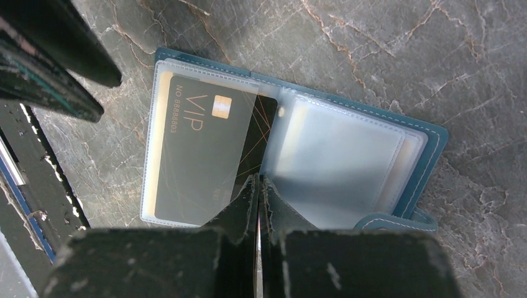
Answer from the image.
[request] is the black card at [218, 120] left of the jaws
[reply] Yes.
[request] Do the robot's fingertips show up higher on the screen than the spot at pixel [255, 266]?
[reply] Yes.
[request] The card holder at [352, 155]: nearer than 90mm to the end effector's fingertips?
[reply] Yes.
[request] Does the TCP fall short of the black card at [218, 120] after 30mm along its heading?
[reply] No.
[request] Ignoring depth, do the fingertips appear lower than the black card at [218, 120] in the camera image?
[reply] Yes.
